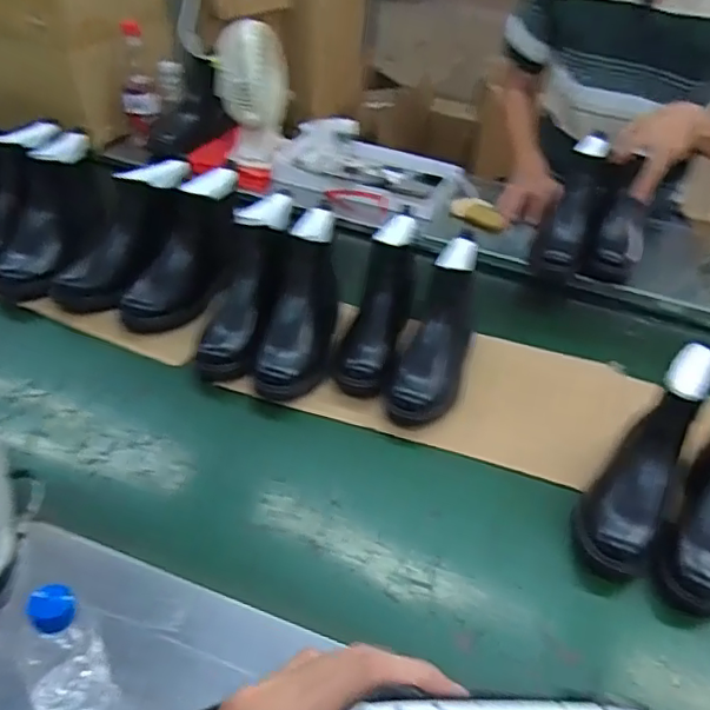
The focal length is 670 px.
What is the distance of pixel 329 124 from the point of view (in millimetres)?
1342

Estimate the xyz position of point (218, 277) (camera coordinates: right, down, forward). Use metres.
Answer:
(-0.182, -0.103, 0.911)

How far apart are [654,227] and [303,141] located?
0.711 meters

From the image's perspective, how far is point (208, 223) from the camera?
0.922 meters

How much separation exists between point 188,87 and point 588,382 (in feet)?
3.005

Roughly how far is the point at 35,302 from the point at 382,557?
2.023ft

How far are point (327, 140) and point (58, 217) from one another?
539mm

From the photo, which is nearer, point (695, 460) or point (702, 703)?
point (702, 703)

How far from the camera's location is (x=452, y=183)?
125.0 cm

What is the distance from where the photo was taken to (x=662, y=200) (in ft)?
4.434

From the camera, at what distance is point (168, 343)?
901 millimetres

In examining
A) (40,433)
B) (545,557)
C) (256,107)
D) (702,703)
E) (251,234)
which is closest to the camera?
(702,703)

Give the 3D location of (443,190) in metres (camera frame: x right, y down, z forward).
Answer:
(0.158, -0.292, 1.213)

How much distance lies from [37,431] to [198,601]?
12.35 inches

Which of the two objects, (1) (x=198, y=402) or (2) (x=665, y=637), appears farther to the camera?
(1) (x=198, y=402)

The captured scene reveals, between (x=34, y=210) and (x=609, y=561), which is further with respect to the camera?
(x=34, y=210)

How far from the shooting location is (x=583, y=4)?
1.237 meters

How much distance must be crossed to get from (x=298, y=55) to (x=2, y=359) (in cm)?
119.1

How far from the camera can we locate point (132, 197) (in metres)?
0.944

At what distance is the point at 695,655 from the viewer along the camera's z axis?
2.009 ft

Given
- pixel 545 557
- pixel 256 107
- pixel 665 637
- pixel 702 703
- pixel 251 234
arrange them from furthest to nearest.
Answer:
pixel 256 107, pixel 251 234, pixel 545 557, pixel 665 637, pixel 702 703

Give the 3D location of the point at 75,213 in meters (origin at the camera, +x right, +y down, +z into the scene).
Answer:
(-0.411, -0.206, 1.017)

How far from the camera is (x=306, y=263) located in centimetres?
86.6
